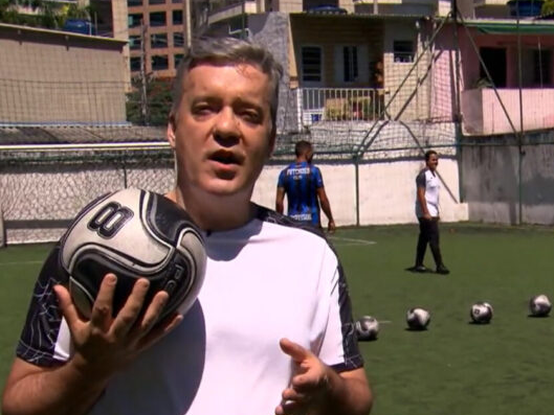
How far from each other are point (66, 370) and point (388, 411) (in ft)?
14.4

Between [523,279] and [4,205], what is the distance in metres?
12.5

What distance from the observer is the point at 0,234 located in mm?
20903

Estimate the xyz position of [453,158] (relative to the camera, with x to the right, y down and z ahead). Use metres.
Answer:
(4.87, -1.35, 26.15)

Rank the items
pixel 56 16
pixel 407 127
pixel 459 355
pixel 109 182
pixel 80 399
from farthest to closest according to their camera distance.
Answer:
pixel 56 16, pixel 407 127, pixel 109 182, pixel 459 355, pixel 80 399

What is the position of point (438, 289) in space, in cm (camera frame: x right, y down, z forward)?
(209, 106, 1232)

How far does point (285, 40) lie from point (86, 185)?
13.5 meters

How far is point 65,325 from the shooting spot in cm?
212

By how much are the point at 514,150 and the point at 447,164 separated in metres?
2.42

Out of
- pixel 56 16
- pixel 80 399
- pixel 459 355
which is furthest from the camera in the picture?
pixel 56 16

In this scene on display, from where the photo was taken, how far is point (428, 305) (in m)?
10.9

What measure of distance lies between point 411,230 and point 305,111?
7.92 meters

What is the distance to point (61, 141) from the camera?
77.4 ft

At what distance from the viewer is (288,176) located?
12.0 m

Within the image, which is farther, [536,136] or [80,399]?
[536,136]

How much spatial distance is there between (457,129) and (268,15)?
10.1 meters

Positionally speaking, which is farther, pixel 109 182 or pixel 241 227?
pixel 109 182

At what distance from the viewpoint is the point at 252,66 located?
230 cm

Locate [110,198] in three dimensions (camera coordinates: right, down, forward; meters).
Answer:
(-0.39, -0.02, 2.21)

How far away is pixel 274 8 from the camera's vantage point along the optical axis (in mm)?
41483

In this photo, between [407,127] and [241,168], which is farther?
[407,127]

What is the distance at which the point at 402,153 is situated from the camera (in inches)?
1012

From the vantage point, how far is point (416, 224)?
82.6ft
